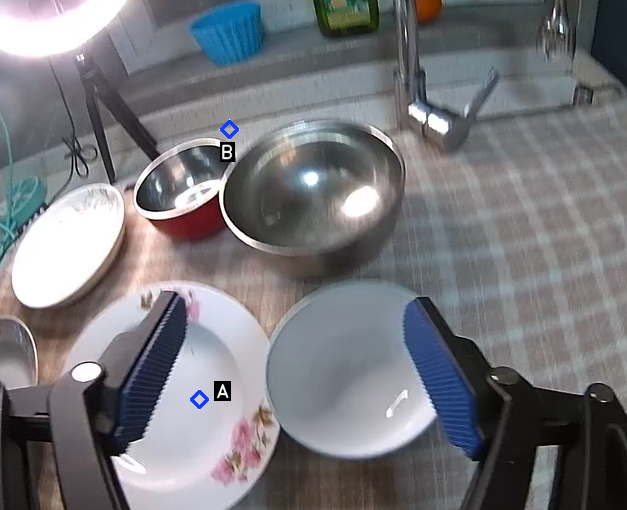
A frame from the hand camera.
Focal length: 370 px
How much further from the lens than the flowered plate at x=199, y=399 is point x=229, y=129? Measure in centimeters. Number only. 26.7
